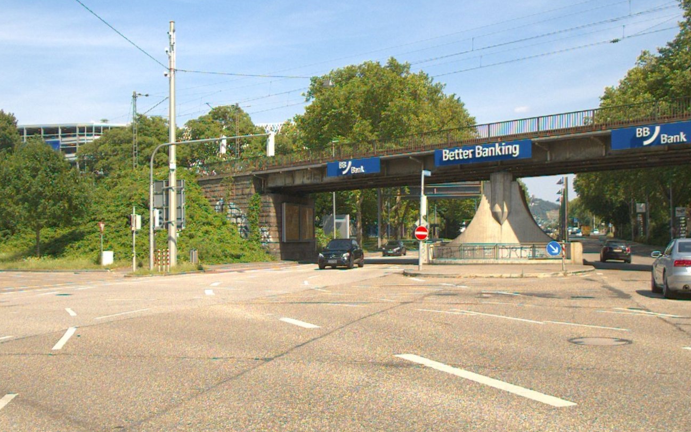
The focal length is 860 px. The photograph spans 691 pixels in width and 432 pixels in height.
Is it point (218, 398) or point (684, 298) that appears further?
point (684, 298)

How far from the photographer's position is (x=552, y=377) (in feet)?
26.5

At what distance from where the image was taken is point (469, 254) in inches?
1733

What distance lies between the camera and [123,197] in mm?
67936

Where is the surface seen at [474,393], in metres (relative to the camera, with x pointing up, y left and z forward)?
(-1.45, -1.10, 7.41)

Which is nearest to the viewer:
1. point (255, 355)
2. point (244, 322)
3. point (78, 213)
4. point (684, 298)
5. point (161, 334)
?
point (255, 355)

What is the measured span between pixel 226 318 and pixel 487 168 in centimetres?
3863

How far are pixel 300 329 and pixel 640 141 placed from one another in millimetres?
32023

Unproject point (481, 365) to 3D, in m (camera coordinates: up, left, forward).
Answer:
(-1.45, -1.38, 8.84)

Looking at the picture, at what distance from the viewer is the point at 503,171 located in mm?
47024

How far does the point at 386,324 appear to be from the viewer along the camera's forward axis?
12.5 m

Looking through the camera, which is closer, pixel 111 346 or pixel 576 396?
pixel 576 396

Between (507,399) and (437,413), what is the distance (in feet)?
2.83

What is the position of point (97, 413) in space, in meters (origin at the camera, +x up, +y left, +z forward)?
(-1.48, 1.95, 6.68)

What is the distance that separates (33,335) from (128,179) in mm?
60988

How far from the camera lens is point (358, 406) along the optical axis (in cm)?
689

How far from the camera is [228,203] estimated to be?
65.5 metres

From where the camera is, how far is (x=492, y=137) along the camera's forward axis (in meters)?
48.1

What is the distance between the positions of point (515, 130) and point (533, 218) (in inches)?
285

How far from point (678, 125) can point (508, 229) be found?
36.8 ft

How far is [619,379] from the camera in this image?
804 cm

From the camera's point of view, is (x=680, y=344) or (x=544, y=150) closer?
(x=680, y=344)

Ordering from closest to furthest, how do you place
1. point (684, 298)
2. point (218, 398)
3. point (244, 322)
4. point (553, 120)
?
point (218, 398)
point (244, 322)
point (684, 298)
point (553, 120)
